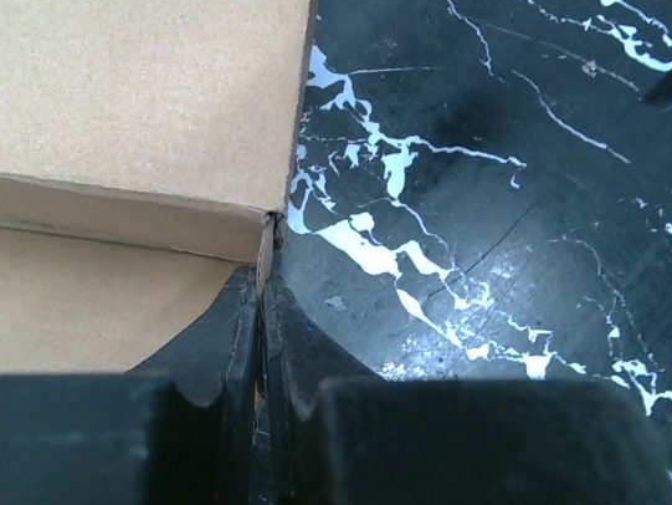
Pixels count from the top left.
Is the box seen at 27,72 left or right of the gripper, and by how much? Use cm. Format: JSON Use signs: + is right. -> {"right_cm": -6.1}
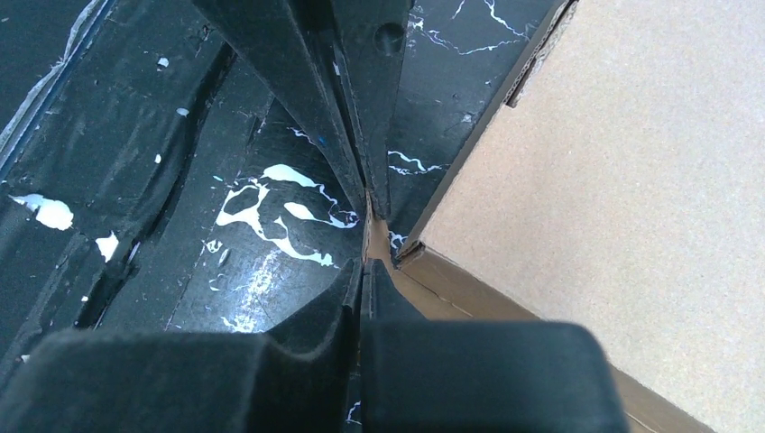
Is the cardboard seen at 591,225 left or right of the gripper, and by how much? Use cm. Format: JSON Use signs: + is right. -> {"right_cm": 8.1}
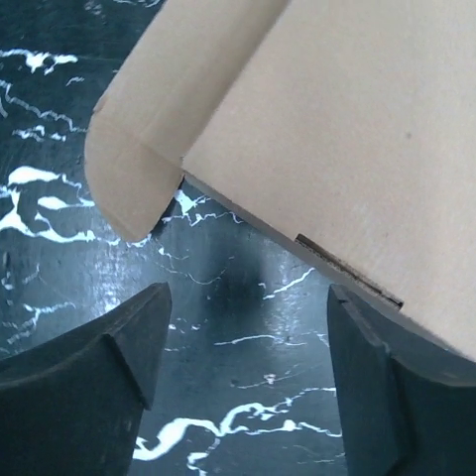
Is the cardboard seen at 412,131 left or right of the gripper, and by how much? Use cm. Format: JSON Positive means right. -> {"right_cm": 7.5}
